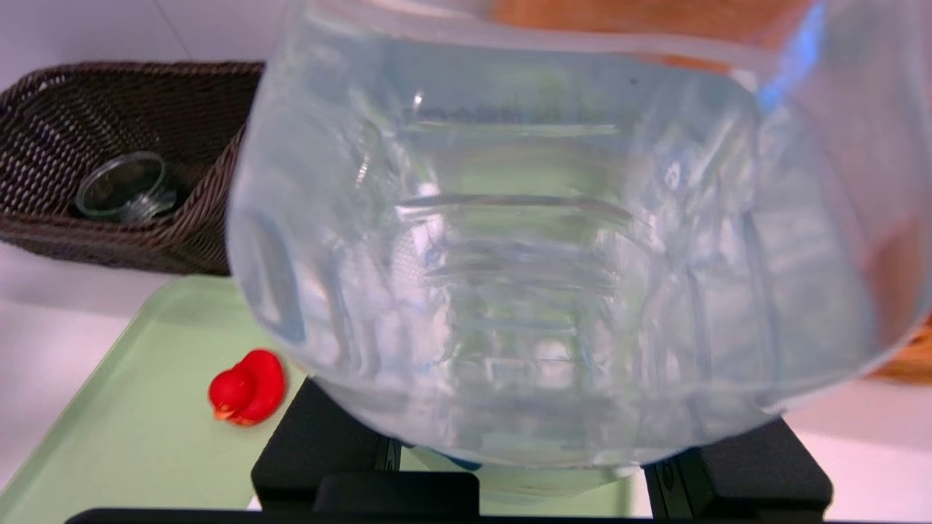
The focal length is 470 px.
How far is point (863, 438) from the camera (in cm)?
26.6
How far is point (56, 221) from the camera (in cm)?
32.6
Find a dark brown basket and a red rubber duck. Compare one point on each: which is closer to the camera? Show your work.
Dark brown basket: at (95, 111), depth: about 48.0 cm
Red rubber duck: at (247, 386), depth: about 29.8 cm
Comparison: 29.8 < 48.0
Closer: red rubber duck
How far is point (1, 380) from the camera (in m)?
0.370
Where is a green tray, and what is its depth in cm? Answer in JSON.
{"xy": [137, 450], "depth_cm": 31.7}
